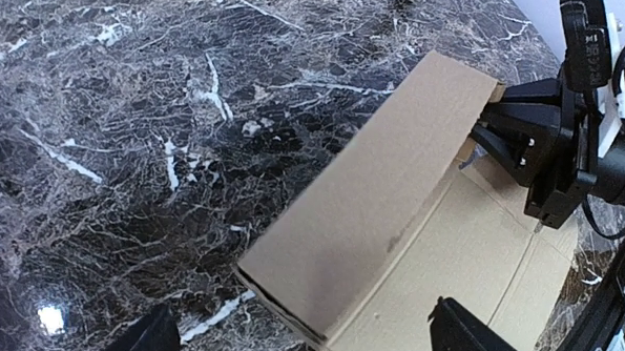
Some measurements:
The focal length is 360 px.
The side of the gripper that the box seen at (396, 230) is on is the right.
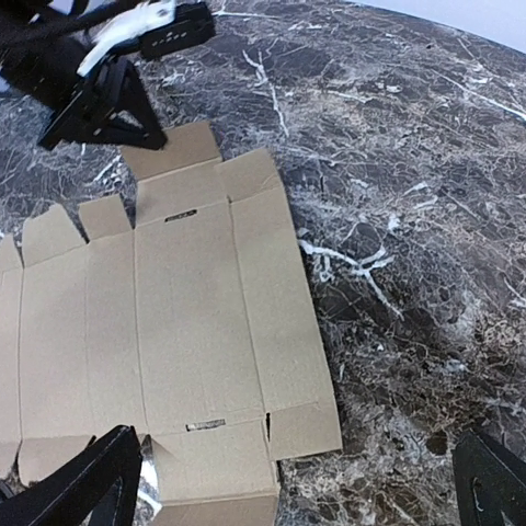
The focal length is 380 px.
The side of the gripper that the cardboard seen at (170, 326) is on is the left.
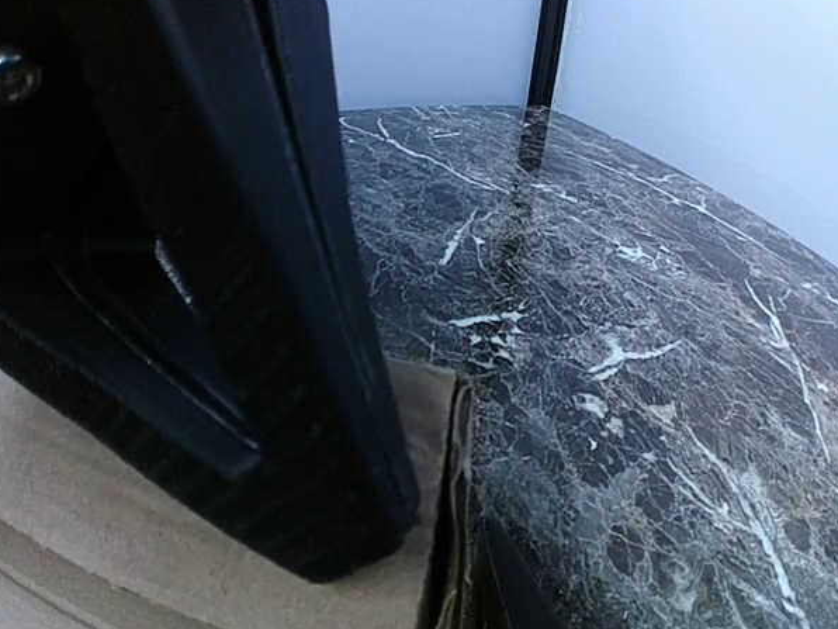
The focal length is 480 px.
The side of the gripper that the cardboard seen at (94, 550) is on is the left.
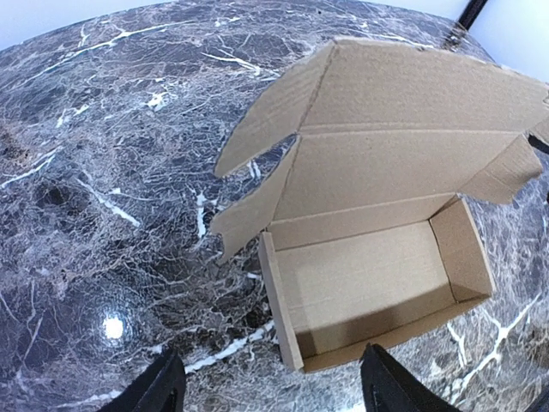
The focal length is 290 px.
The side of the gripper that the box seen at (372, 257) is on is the right.
